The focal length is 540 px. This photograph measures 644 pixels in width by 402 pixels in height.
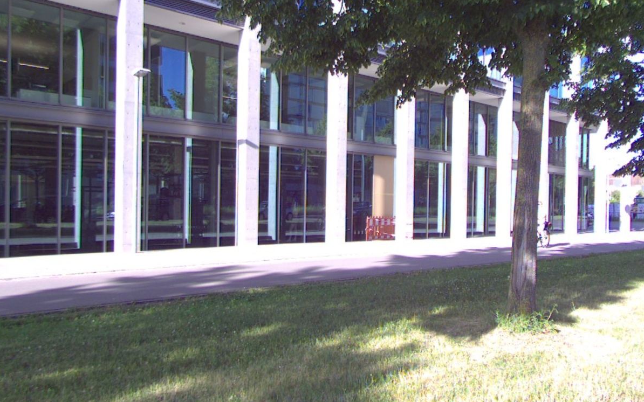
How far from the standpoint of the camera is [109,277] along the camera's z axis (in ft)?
32.0

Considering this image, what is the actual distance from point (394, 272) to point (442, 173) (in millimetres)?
18318

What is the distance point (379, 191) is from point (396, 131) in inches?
109

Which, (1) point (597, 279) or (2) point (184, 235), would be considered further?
(2) point (184, 235)

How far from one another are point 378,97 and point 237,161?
8473 mm

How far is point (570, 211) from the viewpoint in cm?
3124

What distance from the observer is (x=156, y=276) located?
10172 mm

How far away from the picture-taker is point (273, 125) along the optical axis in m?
21.6

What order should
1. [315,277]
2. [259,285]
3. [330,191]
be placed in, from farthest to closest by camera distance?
[330,191]
[315,277]
[259,285]

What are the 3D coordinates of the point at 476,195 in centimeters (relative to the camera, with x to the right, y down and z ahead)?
(803, -28, 2792)

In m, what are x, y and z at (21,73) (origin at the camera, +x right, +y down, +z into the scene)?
(-14.26, -5.81, 25.28)

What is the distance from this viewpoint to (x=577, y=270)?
39.5 ft

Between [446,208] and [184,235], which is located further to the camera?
[446,208]

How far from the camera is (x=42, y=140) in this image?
2453 centimetres

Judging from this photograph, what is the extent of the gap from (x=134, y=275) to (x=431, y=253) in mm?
8916

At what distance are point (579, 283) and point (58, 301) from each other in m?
9.04

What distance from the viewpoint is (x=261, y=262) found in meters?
12.5

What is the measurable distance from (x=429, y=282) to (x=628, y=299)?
320cm

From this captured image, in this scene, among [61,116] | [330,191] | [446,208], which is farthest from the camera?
[446,208]

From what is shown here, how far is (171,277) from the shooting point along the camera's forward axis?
1011cm

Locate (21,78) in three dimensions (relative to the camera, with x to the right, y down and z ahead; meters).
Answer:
(-13.76, -5.38, 24.43)

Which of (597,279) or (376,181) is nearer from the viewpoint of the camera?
(597,279)

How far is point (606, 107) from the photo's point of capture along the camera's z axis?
14.8 metres
